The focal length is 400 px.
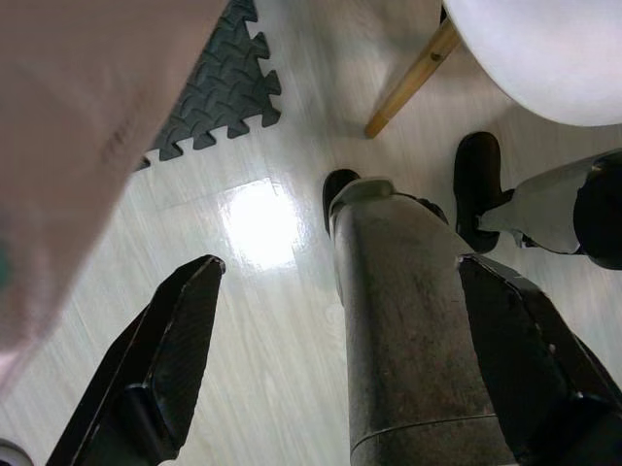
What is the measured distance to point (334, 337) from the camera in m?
0.673

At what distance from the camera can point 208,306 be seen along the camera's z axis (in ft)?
0.322

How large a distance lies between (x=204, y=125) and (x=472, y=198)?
41.2 centimetres

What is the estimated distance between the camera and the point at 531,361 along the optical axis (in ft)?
0.250

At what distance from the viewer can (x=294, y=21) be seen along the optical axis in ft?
1.891

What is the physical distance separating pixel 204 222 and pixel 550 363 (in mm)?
600

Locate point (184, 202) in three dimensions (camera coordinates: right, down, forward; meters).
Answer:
(-0.204, -0.047, 0.620)

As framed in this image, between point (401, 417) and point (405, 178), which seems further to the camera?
point (405, 178)

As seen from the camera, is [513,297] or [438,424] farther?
[438,424]

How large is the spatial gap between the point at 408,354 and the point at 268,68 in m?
0.542

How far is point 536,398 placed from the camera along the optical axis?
0.074 meters

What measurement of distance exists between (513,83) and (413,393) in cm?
18.5

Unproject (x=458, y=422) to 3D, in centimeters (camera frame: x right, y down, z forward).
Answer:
(4.0, 5.3, 10.9)

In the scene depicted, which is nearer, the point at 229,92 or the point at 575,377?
the point at 575,377

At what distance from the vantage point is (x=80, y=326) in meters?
0.649

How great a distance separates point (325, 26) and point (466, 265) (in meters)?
0.563

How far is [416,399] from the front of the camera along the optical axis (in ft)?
0.385

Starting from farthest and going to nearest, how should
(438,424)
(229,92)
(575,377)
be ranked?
(229,92), (438,424), (575,377)

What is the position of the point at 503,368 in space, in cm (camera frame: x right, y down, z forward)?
(4.1, 3.0, 8.6)

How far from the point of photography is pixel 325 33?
580mm

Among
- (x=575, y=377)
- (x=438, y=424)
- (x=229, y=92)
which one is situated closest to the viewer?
(x=575, y=377)

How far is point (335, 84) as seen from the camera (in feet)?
1.946

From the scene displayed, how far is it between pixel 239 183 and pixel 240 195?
18 millimetres
